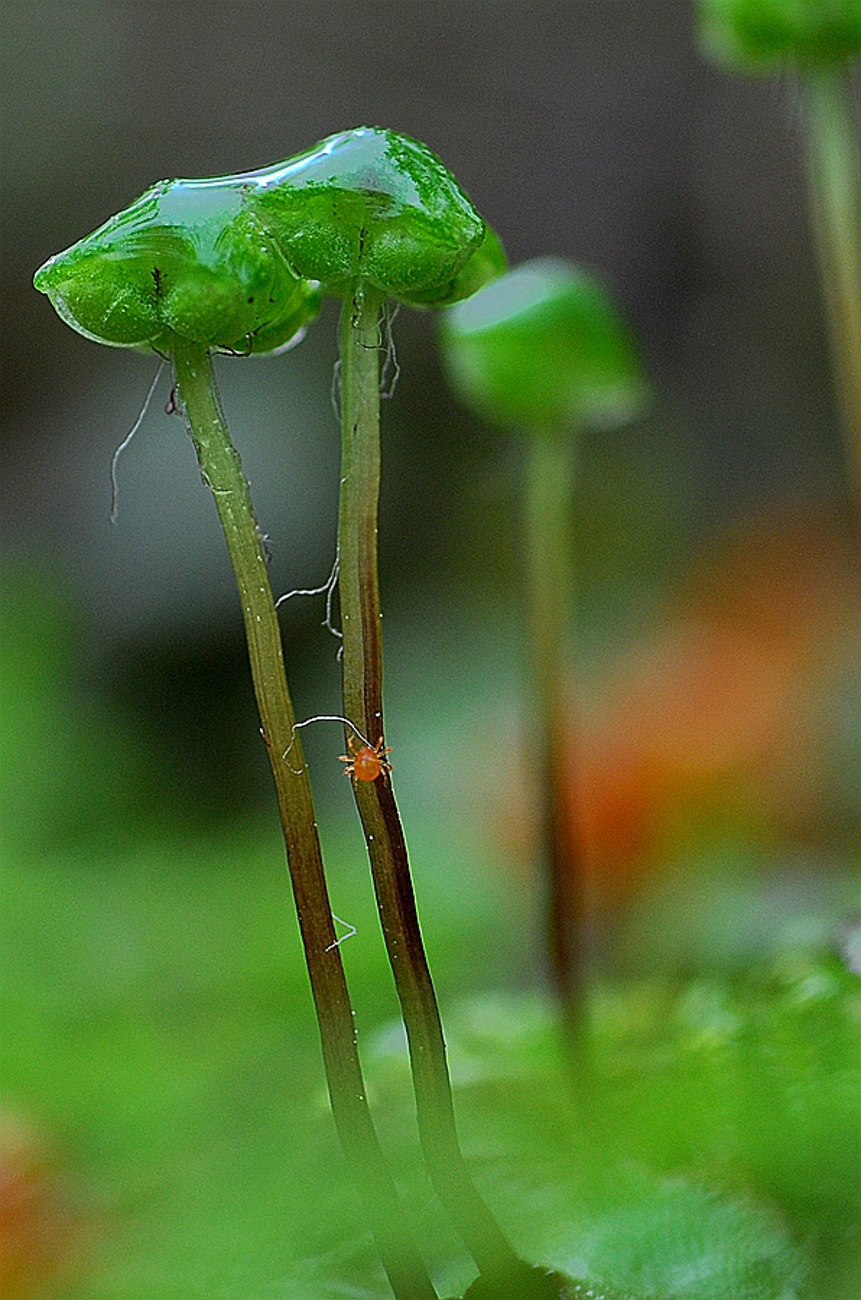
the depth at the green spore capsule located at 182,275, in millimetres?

34 millimetres

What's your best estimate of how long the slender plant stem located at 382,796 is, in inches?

0.7 inches

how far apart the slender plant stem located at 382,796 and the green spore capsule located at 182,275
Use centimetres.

1.0 centimetres

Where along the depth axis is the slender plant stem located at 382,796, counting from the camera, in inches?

1.4 inches

